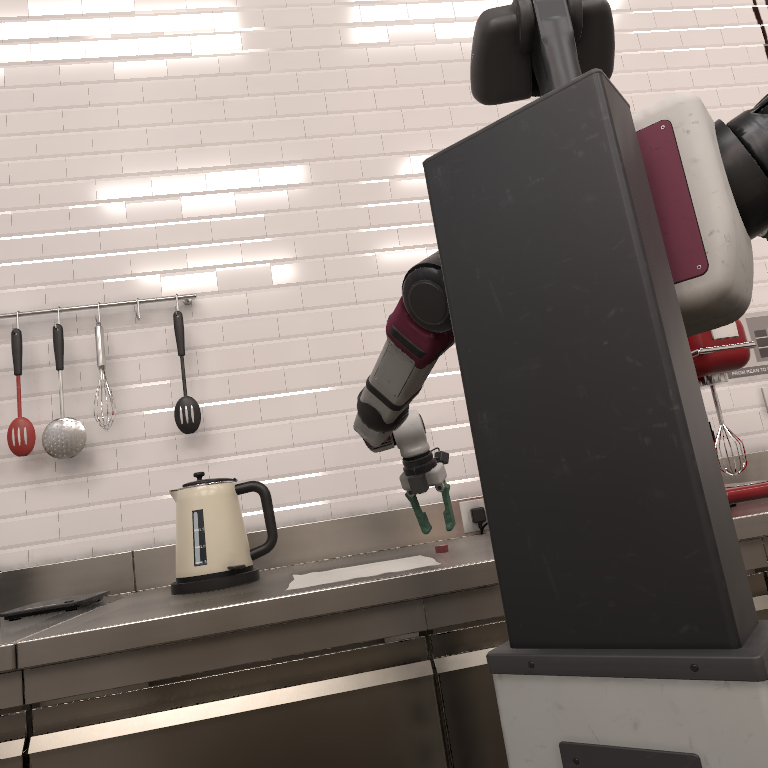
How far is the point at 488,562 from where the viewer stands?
104.0 centimetres

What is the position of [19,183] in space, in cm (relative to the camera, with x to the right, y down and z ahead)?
(-100.5, -55.3, 179.7)

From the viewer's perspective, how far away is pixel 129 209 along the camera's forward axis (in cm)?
181.6

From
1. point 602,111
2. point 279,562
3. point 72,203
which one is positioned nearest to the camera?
point 602,111

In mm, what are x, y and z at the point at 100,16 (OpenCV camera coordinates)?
(-839, -1088, 1929)

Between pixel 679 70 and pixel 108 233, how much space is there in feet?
6.093

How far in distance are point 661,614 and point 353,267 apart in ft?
4.926

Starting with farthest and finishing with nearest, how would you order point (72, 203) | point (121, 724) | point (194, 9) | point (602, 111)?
point (194, 9), point (72, 203), point (121, 724), point (602, 111)

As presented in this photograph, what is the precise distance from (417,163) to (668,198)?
145.4 cm

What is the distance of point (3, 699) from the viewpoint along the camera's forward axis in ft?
3.088

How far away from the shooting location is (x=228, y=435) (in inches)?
67.76

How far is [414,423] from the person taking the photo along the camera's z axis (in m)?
1.282

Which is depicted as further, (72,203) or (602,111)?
(72,203)

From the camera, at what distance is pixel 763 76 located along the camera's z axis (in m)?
2.160

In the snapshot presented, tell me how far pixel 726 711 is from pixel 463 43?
207.2 centimetres

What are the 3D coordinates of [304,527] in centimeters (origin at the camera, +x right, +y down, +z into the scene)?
(-20.5, 36.9, 167.8)

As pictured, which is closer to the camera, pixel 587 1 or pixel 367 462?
pixel 587 1

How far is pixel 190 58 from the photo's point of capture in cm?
193.4

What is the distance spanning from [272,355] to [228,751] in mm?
1029

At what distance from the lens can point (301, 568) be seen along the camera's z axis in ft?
4.957

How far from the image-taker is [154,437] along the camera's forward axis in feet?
5.576

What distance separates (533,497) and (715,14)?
7.692 ft

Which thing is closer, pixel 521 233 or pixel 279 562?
pixel 521 233
